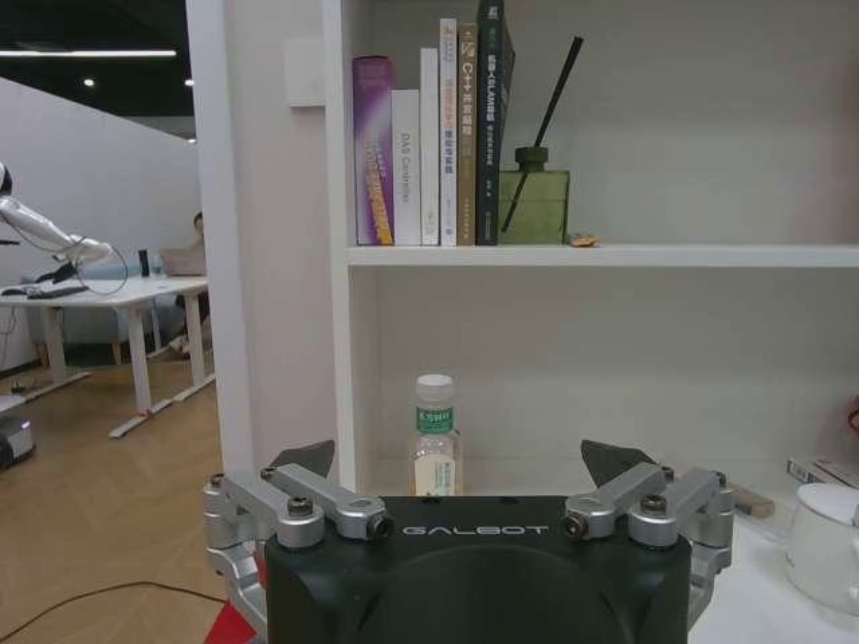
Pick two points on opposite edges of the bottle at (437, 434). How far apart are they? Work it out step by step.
Physical size ≈ 4.6 cm
Edge pixels: (417, 436), (458, 434)
Apparent size = √((458 − 417)² + (436 − 434)²) = 41 px
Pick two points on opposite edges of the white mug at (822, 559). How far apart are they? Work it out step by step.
Physical size ≈ 11.4 cm
Edge pixels: (822, 485), (822, 603)
Apparent size = 603 − 485 = 118 px
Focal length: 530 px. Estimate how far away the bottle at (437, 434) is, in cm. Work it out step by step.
Distance = focal length × physical size / apparent size = 530 × 4.6 / 41 = 59.5 cm
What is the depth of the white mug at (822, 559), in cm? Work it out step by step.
Distance = focal length × physical size / apparent size = 530 × 11.4 / 118 = 51.2 cm
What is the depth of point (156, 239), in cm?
508.0
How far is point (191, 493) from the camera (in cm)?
220.4
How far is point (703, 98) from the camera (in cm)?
73.8
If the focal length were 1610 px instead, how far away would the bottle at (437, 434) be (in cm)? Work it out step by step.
Distance = focal length × physical size / apparent size = 1610 × 4.6 / 41 = 180.6 cm
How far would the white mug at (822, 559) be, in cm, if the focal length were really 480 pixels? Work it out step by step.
Distance = focal length × physical size / apparent size = 480 × 11.4 / 118 = 46.4 cm
